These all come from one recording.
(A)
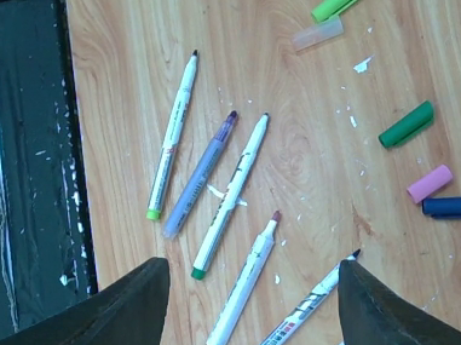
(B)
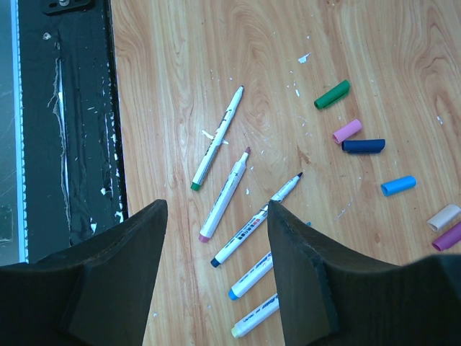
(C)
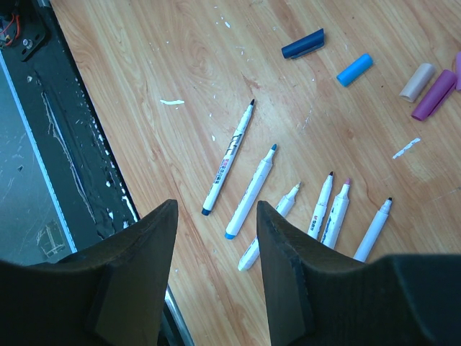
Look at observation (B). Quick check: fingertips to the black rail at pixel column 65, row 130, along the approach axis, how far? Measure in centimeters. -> Looking down the gripper's axis, the fingertips are behind the black rail at pixel column 65, row 130 by 17.7 centimetres.
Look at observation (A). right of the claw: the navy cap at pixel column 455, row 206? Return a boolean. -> True
